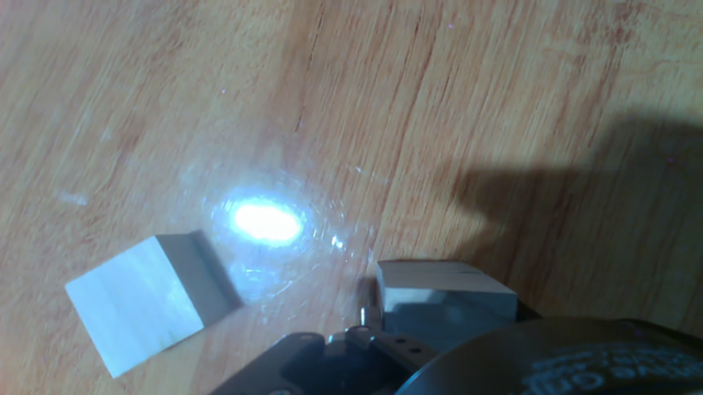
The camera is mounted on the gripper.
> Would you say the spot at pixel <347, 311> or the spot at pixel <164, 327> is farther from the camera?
The spot at pixel <347, 311> is the more distant one.
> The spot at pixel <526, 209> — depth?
Somewhere near 287 mm.
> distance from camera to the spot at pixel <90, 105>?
286 mm from the camera.
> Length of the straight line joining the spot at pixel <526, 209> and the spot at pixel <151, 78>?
My estimate is 229 mm.
